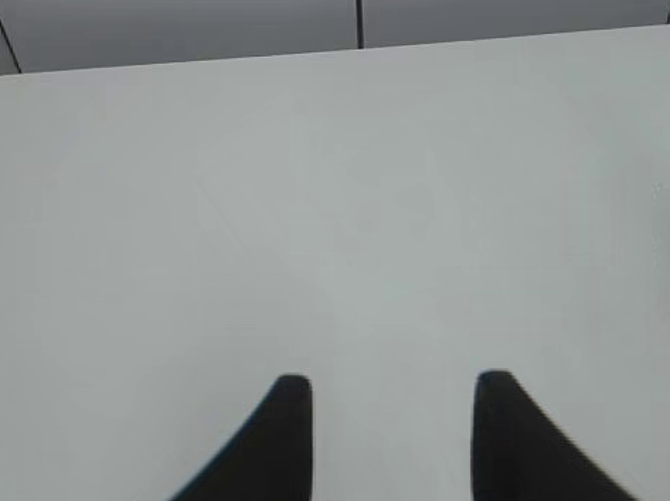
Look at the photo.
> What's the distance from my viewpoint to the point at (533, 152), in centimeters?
58.7
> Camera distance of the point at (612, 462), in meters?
0.385
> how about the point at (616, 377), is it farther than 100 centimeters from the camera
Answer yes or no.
no
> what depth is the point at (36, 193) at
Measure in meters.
0.583
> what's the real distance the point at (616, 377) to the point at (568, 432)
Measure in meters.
0.053
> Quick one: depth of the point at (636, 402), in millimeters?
410
